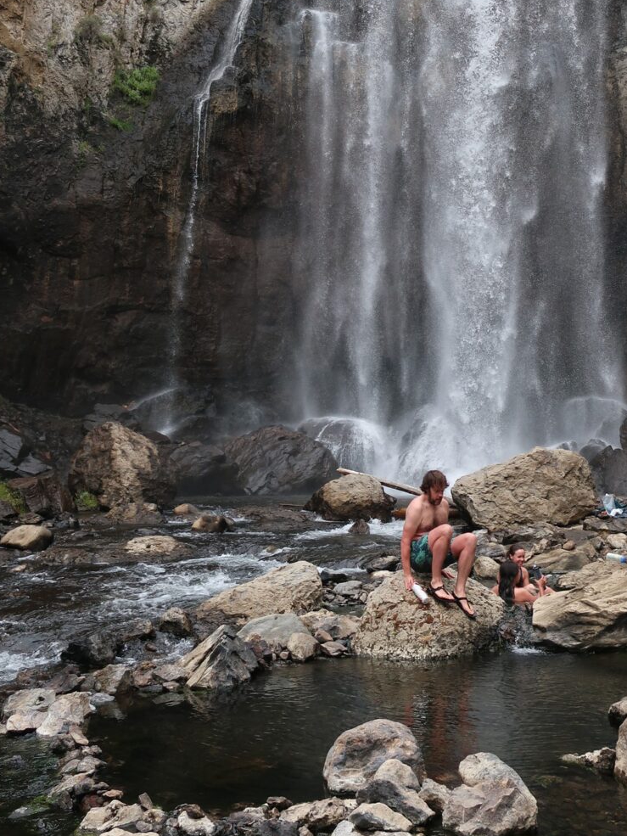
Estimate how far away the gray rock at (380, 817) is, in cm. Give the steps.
Edges: (347, 820), (411, 821)
True size: about 35.7 cm
Size in pixels = sqrt((411 - 347)^2 + (821 - 820)^2) = 64 px
Focal length: about 880 px
Depth = focal length * true size / size in pixels = 880 * 35.7 / 64 = 490.9 cm
